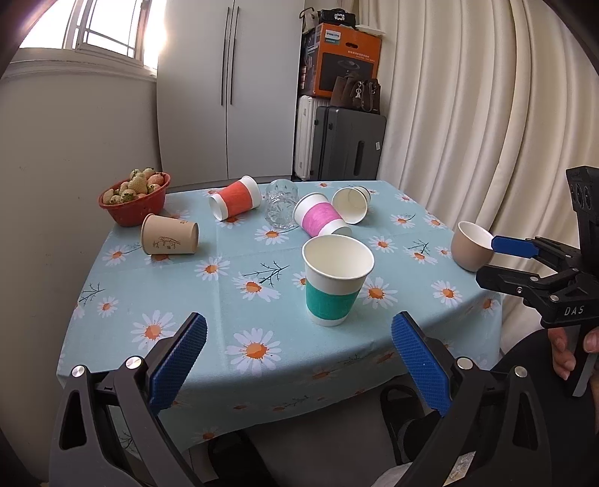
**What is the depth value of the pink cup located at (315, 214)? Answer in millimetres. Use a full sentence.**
The z-distance from the camera to the pink cup located at (315, 214) is 381 millimetres.

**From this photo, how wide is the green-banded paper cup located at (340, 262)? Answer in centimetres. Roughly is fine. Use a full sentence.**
In reality, the green-banded paper cup located at (340, 262) is 6 centimetres wide.

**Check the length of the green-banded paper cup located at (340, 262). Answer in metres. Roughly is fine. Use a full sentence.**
The longest visible dimension of the green-banded paper cup located at (340, 262) is 0.10 metres.

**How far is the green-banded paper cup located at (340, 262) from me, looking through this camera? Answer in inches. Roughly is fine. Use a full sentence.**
Along the camera's viewing axis, the green-banded paper cup located at (340, 262) is 11 inches out.

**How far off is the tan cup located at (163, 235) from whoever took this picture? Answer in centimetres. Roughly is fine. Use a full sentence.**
In camera coordinates, the tan cup located at (163, 235) has a depth of 32 centimetres.

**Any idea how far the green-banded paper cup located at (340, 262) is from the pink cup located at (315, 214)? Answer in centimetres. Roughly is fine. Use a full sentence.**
The 3D distance between the green-banded paper cup located at (340, 262) and the pink cup located at (315, 214) comes to 14 centimetres.

